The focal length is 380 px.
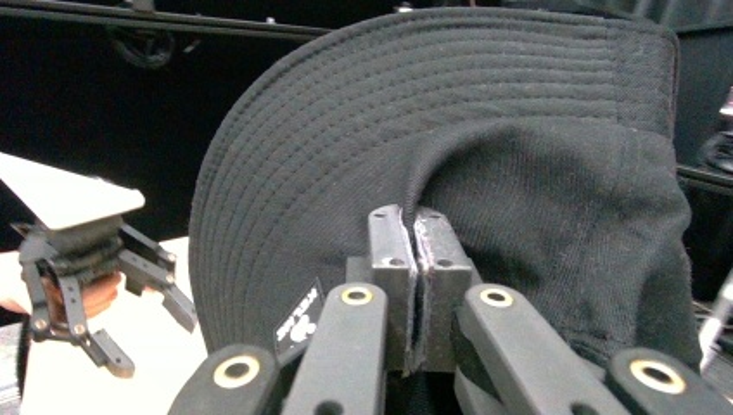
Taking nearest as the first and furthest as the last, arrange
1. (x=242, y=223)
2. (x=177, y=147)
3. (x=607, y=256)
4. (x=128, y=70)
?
(x=607, y=256)
(x=242, y=223)
(x=128, y=70)
(x=177, y=147)

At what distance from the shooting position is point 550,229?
0.364 ft

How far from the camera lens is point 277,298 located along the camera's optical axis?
0.424 ft

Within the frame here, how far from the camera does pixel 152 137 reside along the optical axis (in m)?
1.10

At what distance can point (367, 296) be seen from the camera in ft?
0.23

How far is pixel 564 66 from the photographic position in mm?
125

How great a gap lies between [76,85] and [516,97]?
118.7 centimetres

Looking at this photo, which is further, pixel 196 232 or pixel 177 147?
pixel 177 147

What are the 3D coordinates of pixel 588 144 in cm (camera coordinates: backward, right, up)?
(-10.9, 6.5, 1.8)

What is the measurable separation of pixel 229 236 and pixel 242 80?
1.17 meters

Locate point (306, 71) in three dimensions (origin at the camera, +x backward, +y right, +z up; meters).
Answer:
(-0.142, -0.022, 0.051)

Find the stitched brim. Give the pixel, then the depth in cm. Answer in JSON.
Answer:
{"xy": [415, 111], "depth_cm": 12.2}

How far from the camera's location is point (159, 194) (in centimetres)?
116.3

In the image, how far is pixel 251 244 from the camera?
0.467ft

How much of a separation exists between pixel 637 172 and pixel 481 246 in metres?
0.05

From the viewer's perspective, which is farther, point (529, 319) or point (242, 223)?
point (242, 223)

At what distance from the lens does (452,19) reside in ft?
0.43

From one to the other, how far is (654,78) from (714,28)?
4.757ft
